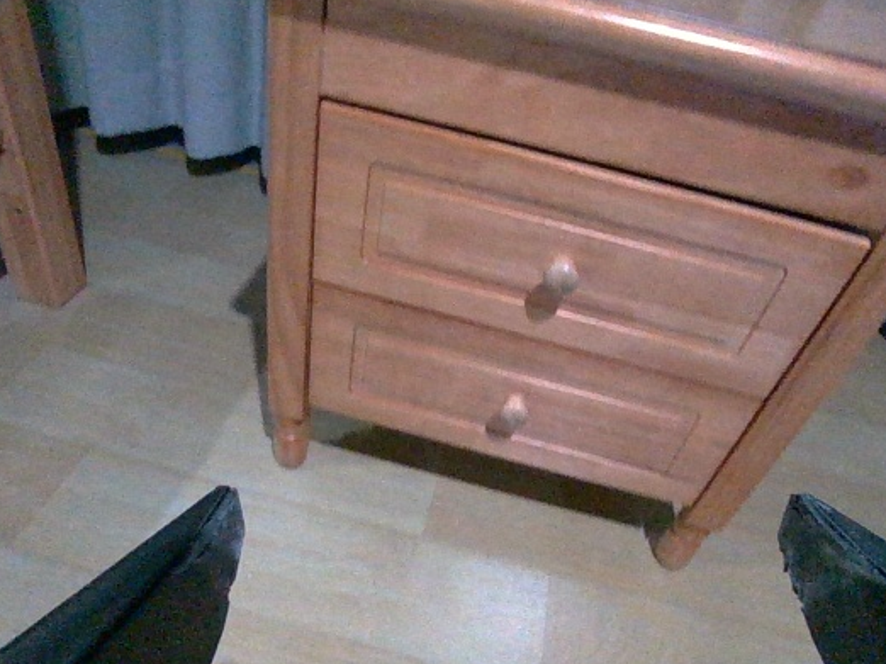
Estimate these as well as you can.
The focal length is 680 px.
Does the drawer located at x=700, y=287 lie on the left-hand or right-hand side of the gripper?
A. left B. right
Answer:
B
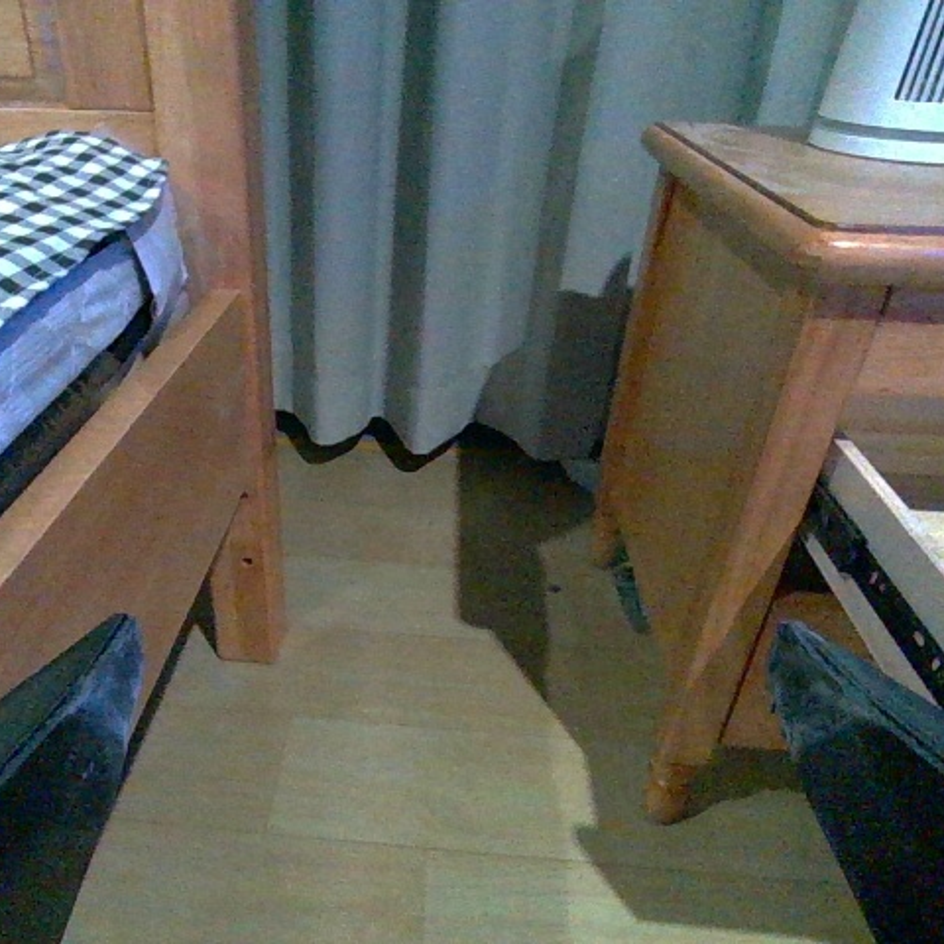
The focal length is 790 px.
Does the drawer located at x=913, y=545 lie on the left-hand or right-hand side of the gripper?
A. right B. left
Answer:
A
